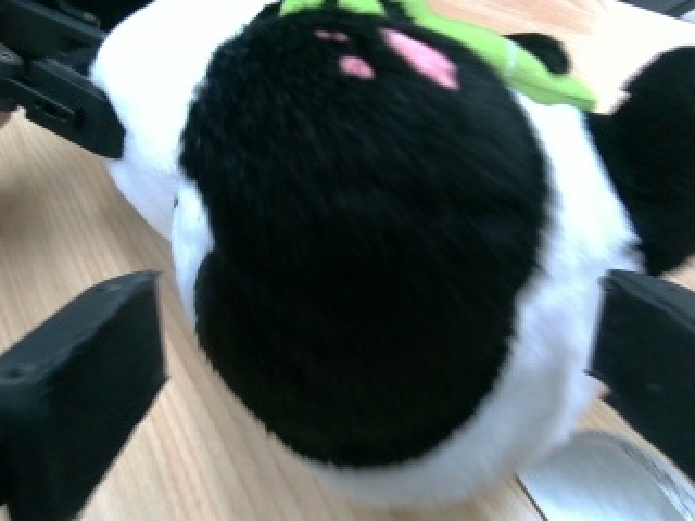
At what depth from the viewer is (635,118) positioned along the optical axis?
11.6 centimetres

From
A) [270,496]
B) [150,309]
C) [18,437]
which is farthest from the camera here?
[270,496]

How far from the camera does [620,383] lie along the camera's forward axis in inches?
3.28

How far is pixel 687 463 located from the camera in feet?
0.232

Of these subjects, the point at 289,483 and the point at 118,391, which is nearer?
the point at 118,391

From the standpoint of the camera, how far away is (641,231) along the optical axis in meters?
0.117

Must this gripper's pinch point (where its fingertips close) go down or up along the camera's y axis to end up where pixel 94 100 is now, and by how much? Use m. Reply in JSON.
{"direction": "up", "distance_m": 0.064}

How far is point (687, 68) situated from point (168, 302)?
0.207 metres

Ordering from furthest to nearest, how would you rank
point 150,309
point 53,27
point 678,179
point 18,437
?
point 53,27 > point 678,179 > point 150,309 > point 18,437

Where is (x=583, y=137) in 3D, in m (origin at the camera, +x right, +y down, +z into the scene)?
(0.060, -0.031, 0.121)

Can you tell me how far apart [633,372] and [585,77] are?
0.280 meters

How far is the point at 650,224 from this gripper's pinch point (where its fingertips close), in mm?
69

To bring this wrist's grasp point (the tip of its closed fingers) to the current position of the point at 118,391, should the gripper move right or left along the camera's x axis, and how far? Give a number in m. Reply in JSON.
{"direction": "left", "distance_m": 0.042}

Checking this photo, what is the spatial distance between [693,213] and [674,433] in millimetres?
62

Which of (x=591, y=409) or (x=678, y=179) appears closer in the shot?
(x=678, y=179)

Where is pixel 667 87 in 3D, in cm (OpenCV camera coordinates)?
(7.4, -4.0, 11.0)

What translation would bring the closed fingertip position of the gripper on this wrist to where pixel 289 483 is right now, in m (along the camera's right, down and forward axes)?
(-0.027, 0.071, 0.051)

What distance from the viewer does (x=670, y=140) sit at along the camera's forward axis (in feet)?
0.358

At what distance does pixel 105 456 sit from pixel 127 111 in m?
0.133

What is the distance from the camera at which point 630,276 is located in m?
0.085

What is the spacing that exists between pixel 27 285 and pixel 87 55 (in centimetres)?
11.9

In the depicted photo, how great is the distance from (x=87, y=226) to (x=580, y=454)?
261 mm

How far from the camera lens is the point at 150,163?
0.539 feet

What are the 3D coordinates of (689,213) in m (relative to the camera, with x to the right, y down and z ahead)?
(0.081, -0.011, 0.112)

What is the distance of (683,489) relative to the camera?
15.1 centimetres

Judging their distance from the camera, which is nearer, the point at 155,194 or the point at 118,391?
the point at 118,391

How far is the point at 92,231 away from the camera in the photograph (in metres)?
0.259
